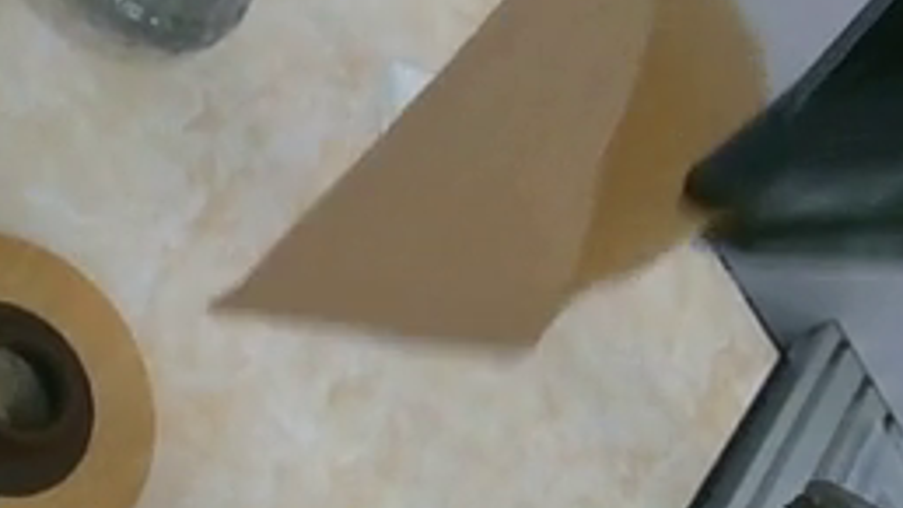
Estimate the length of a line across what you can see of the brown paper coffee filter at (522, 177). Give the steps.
Real size: about 3.7 cm
Endpoints: (428, 89), (622, 271)
Size in pixels = sqrt((622 - 428)^2 + (271 - 89)^2) = 266 px
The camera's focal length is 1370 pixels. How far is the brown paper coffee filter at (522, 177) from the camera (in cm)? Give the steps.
Depth = focal length * real size / size in pixels = 1370 * 3.7 / 266 = 19.1 cm
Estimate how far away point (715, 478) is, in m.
0.751
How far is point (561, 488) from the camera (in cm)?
65.5
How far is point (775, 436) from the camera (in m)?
0.792
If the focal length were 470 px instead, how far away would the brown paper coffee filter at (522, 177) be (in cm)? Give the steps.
Depth = focal length * real size / size in pixels = 470 * 3.7 / 266 = 6.5 cm
